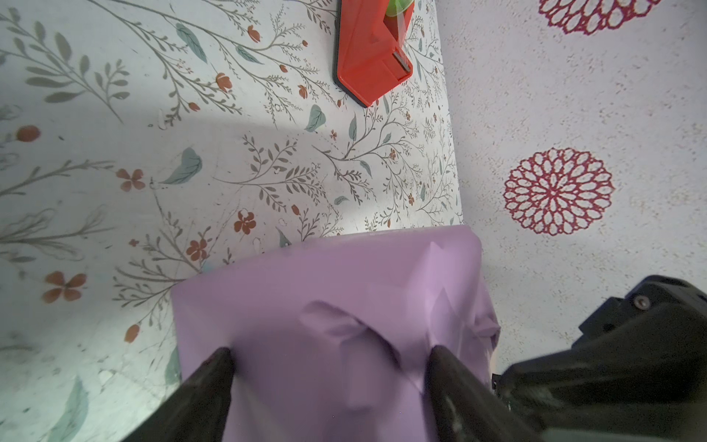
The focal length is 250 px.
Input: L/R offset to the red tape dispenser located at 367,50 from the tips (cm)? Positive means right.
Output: +3.1
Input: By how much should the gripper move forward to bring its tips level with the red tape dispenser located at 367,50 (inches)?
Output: 8.9
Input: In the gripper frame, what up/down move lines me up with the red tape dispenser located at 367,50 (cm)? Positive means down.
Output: -11.6
